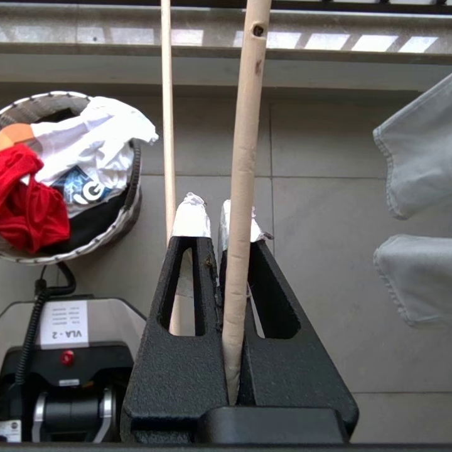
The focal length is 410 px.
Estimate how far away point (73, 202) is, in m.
0.81
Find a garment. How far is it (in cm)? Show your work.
Pixel: (6, 194)
Edge pixels: (1, 150), (15, 249)
Size in pixels = sqrt((15 - 1)^2 + (249 - 150)^2) = 100 px
Actual size ≈ 18.3 cm
Distance = focal length * actual size / size in pixels = 410 * 18.3 / 100 = 75.0 cm
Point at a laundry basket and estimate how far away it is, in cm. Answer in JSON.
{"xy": [26, 112], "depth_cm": 85.6}
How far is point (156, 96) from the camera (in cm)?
116.4
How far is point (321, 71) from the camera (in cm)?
102.1
